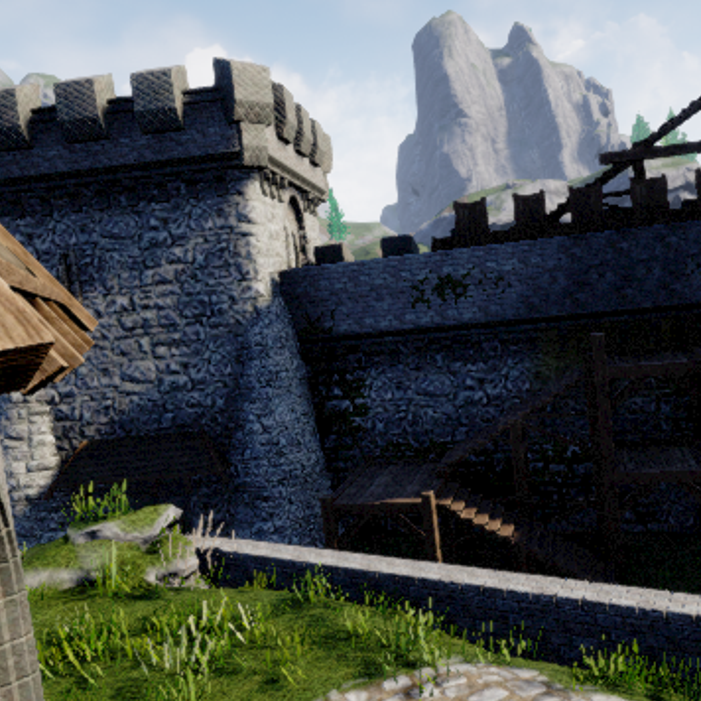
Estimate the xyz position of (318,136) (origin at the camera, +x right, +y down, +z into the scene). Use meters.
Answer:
(-1.25, -9.43, 27.79)

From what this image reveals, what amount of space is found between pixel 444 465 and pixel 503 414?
101 inches

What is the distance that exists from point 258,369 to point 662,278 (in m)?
13.6

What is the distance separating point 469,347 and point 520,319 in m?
2.17

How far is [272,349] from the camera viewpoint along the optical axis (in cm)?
2189

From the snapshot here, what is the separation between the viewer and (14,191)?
2260cm

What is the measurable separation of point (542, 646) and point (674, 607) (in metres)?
2.04

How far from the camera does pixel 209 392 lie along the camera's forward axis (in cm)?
2266

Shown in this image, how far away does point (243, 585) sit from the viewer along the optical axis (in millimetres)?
12402

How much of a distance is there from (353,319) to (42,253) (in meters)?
10.7

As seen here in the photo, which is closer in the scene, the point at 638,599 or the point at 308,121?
the point at 638,599

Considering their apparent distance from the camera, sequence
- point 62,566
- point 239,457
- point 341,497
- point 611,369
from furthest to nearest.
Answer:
1. point 239,457
2. point 341,497
3. point 611,369
4. point 62,566

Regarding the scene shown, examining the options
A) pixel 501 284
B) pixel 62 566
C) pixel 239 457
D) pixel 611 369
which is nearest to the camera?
pixel 62 566

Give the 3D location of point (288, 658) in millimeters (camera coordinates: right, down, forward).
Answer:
(-701, 3824, 8205)

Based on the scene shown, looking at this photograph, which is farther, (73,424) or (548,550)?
(73,424)

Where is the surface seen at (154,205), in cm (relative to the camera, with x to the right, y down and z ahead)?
(-639, -493, 2220)

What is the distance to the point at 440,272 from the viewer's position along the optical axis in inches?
839

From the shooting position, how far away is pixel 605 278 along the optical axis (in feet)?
63.9

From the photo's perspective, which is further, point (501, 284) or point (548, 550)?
point (501, 284)

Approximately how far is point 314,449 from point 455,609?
42.5 feet

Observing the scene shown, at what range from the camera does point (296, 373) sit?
22394mm

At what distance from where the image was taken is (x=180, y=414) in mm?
22922

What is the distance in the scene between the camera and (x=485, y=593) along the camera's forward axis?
31.0 feet
